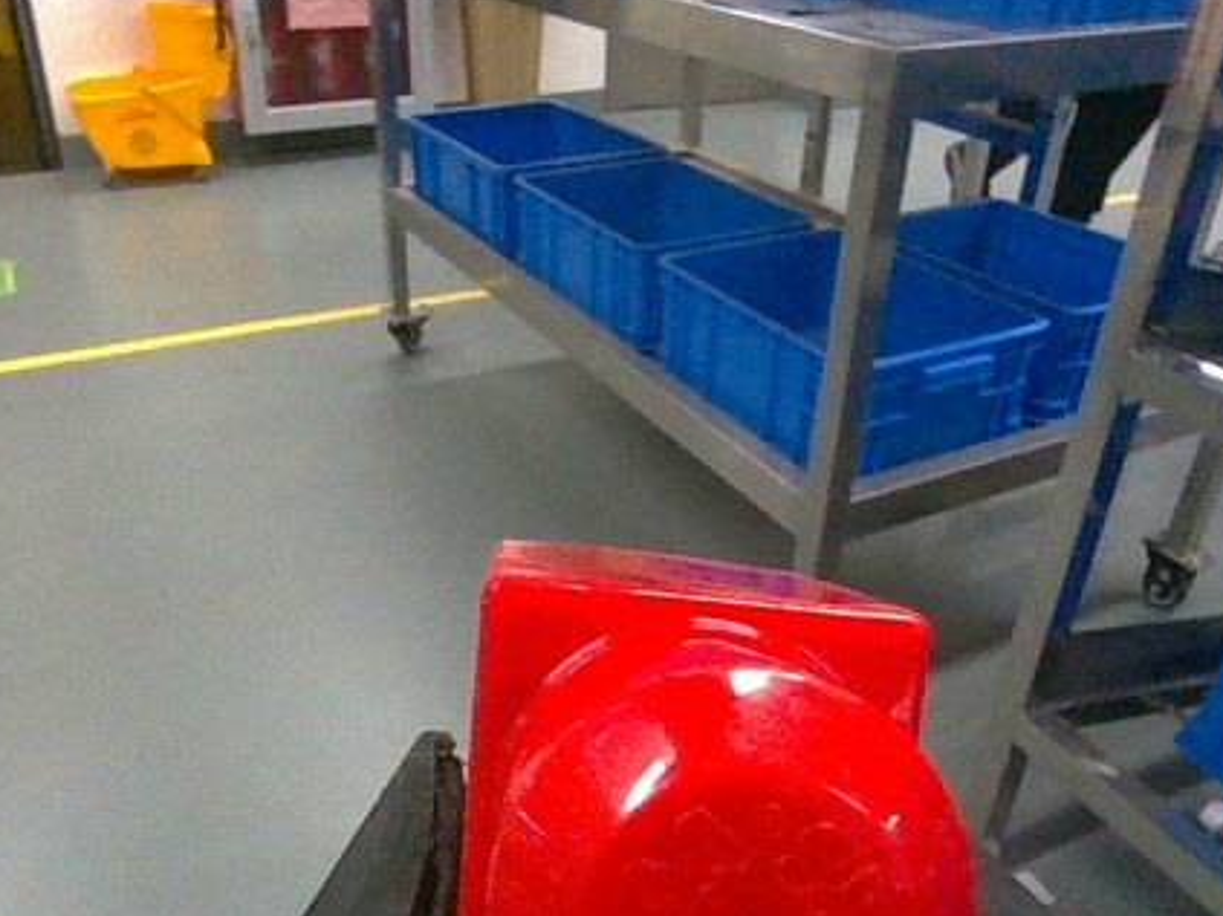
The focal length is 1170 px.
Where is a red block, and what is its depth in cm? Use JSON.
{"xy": [715, 879], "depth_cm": 6.2}
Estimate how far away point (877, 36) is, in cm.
116.6
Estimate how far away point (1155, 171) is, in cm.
95.0
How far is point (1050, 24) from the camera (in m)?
1.259
